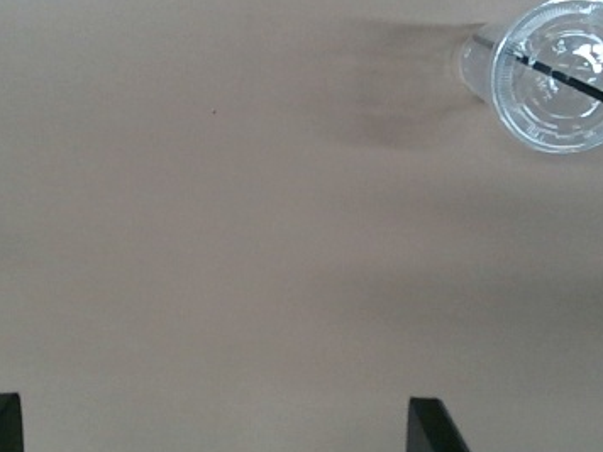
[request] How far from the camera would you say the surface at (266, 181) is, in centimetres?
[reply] I'd say 56.2 cm.
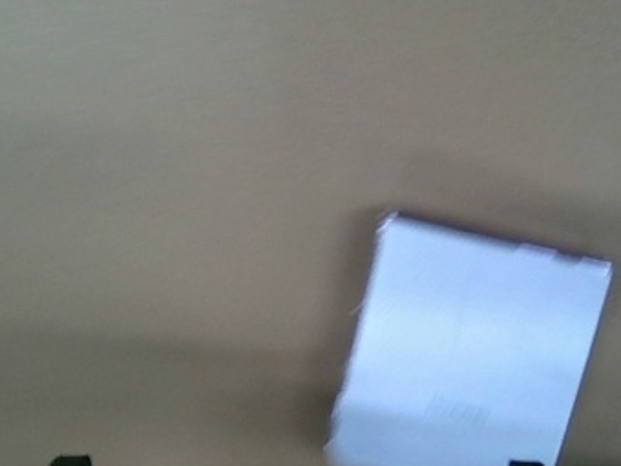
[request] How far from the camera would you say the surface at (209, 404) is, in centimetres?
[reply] I'd say 25.0 cm.
